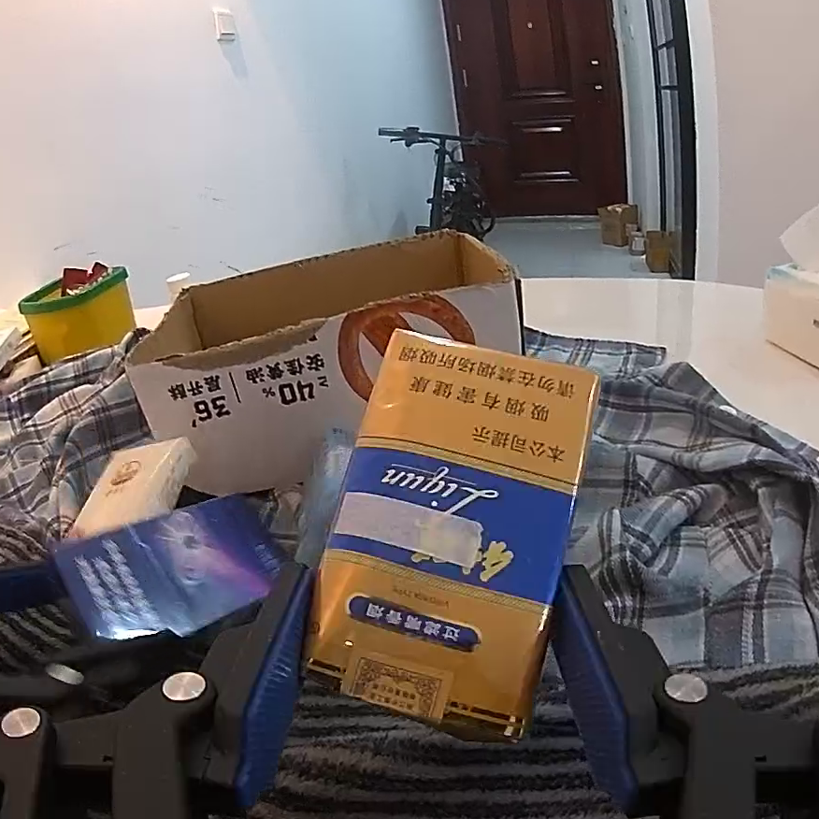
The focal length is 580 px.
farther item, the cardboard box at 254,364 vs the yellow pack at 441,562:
the cardboard box
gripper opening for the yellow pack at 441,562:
46 mm
